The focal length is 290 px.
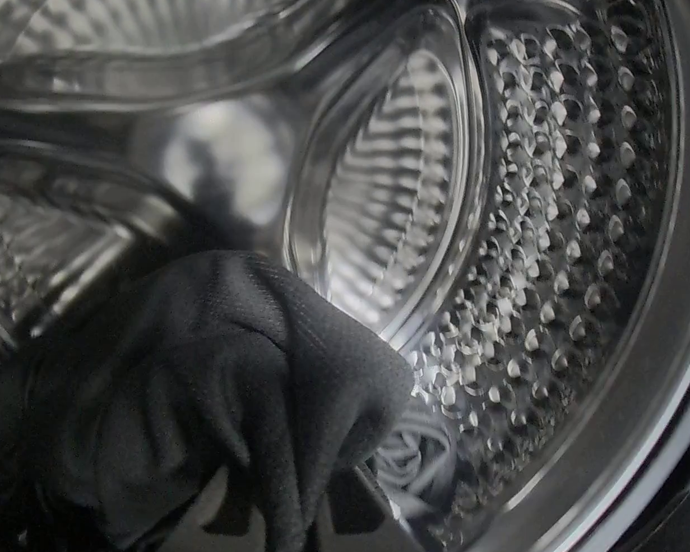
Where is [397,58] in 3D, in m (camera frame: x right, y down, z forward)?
(0.046, -0.158, 0.186)

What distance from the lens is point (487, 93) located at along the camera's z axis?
8.67 inches

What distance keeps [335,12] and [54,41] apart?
0.568 ft

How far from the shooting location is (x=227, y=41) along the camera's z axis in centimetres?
12.6

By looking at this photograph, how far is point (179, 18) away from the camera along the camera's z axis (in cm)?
10.7

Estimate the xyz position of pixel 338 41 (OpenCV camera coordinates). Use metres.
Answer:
(0.003, -0.151, 0.157)

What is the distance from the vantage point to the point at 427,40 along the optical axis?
0.617ft

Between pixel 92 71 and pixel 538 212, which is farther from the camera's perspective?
pixel 538 212

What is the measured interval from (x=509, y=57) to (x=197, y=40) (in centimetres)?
22.3

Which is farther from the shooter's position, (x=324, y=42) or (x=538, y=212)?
(x=538, y=212)

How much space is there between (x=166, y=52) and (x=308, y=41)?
0.09 metres

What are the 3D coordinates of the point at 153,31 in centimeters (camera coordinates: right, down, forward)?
(-9.5, -13.4, 10.3)

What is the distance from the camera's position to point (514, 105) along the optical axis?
0.21 meters

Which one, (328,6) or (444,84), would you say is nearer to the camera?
(328,6)

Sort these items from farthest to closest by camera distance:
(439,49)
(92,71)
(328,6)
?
(439,49)
(328,6)
(92,71)

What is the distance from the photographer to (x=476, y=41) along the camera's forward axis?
19.6 cm

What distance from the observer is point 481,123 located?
0.24m

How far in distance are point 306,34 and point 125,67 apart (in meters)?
0.11

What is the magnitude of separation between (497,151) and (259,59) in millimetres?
211

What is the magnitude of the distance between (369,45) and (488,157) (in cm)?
14.7

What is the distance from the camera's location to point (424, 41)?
0.616 feet

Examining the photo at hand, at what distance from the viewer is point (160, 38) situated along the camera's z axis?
0.352ft

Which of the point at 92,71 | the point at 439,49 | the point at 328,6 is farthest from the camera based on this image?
the point at 439,49
